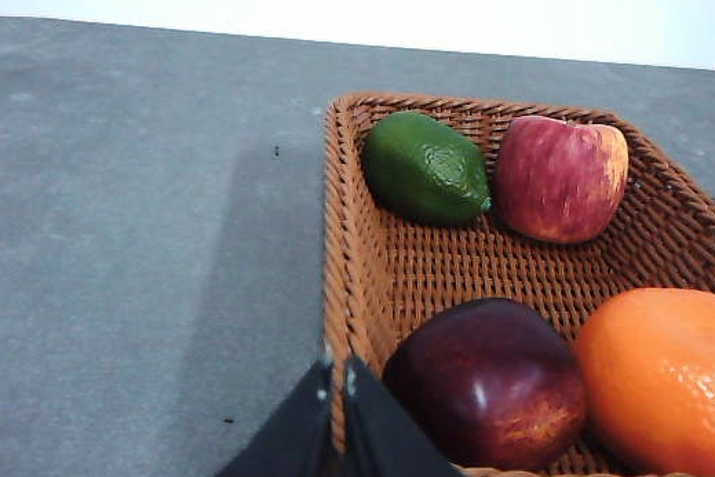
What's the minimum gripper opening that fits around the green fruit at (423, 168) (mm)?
Side to side, the width of the green fruit at (423, 168) is about 81 millimeters.
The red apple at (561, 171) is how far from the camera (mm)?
The distance between the lens and the red apple at (561, 171) is 330 millimeters.
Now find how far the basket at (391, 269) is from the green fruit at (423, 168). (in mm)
Between the green fruit at (423, 168) and the basket at (391, 269), the distance is 60 millimeters.
